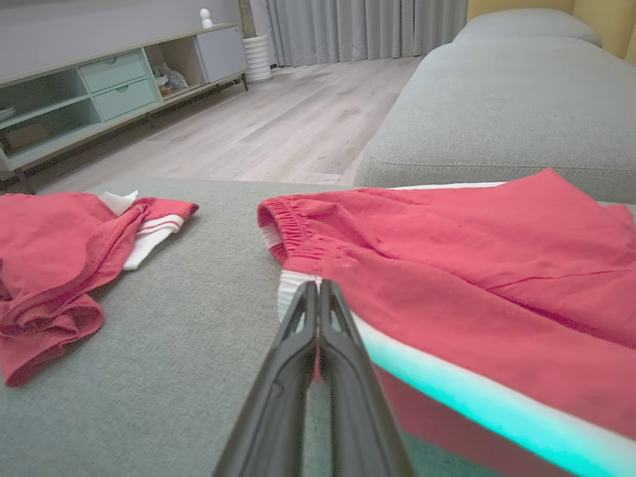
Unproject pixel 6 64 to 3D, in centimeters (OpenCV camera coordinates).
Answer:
(-162.6, -91.4, 168.4)

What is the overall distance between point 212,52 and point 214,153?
48.23 inches

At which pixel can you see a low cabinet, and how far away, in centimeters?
(89, 101), 179.9 centimeters

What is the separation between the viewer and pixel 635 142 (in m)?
0.427

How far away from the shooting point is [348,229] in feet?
0.783

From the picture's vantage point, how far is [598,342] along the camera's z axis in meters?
0.142

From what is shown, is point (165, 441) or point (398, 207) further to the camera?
point (398, 207)

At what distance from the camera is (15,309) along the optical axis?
0.199 metres

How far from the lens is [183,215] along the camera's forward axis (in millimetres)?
321

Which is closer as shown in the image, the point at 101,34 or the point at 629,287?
the point at 629,287

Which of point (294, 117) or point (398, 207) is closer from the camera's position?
point (398, 207)

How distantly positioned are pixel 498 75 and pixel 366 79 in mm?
2071

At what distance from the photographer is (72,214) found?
0.298 metres

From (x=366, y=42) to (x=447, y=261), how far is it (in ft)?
11.857

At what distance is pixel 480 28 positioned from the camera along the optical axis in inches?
62.19

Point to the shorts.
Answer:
(487,244)

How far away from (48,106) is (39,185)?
410 mm

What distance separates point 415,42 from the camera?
311.4 centimetres

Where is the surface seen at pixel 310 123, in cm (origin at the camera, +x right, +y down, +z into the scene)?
(-4.4, -63.7, 187.7)
